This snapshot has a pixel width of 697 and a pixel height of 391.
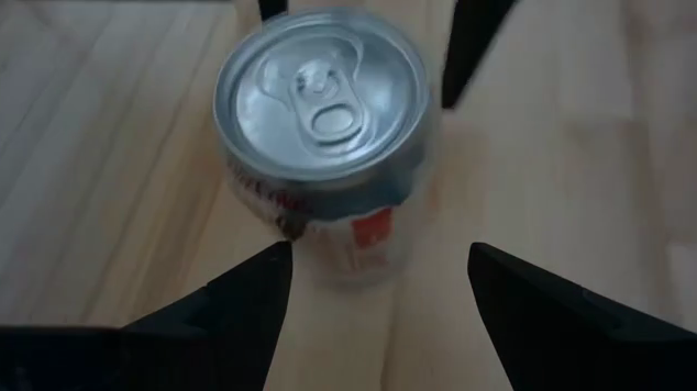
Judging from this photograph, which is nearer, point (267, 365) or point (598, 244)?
point (267, 365)

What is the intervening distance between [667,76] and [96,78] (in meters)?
0.398

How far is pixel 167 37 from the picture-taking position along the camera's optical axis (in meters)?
0.278

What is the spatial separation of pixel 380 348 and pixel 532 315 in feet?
0.377

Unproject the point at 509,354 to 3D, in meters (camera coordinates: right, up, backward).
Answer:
(0.038, -0.038, -0.084)

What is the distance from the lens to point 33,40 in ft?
0.955

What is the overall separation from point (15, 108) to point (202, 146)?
0.156 meters

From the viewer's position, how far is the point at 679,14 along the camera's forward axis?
244 mm

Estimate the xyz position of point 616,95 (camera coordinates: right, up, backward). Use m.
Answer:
(0.170, 0.064, -0.223)

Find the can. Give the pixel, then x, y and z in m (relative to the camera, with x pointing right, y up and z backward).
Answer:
[321, 130], at (-0.007, 0.017, -0.094)

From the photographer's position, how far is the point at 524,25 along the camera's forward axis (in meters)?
0.252

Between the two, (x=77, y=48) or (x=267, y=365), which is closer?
(x=267, y=365)

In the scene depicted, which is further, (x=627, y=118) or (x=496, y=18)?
(x=627, y=118)

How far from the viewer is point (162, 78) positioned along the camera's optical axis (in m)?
0.261

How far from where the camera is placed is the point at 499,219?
0.646ft

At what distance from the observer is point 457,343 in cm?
17.3

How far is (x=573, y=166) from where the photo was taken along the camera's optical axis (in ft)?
0.675
